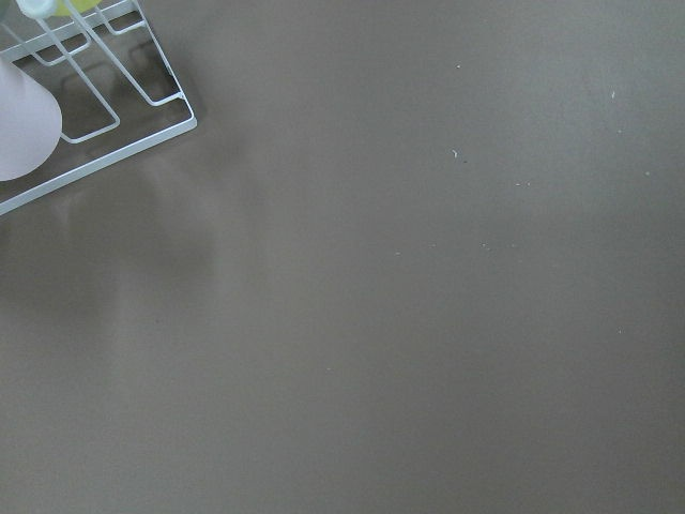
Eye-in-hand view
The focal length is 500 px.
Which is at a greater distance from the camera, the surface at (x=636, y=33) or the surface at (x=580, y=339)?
surface at (x=636, y=33)
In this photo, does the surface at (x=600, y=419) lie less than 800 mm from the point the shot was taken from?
yes
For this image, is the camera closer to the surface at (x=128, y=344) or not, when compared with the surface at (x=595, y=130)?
yes
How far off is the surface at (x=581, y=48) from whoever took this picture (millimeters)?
473
